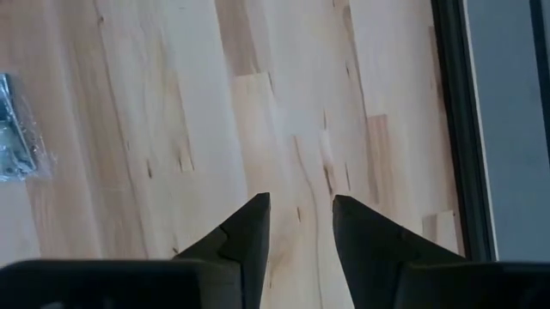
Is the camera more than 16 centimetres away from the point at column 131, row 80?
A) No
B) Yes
B) Yes

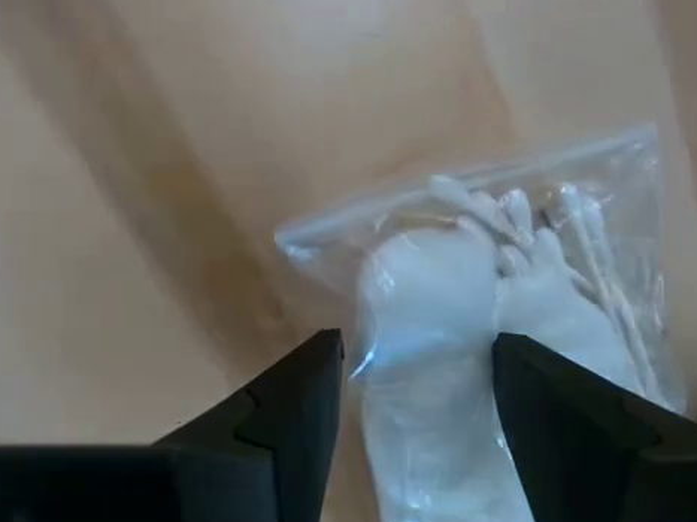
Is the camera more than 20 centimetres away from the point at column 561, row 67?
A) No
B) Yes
A) No

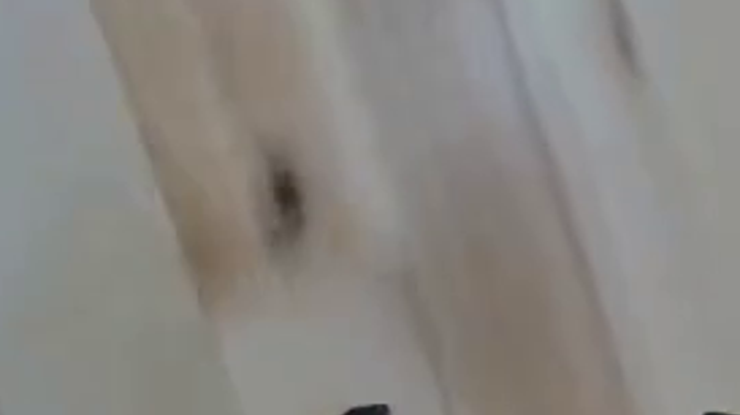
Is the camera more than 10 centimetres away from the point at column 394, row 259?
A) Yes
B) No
A) Yes

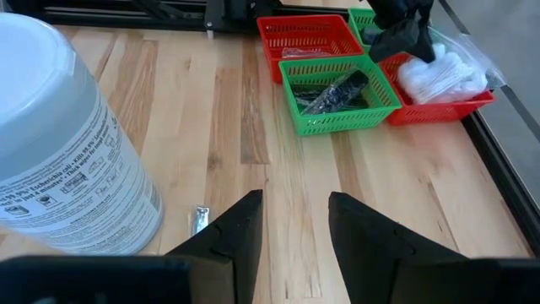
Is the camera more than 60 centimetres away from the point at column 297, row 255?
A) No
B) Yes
A) No

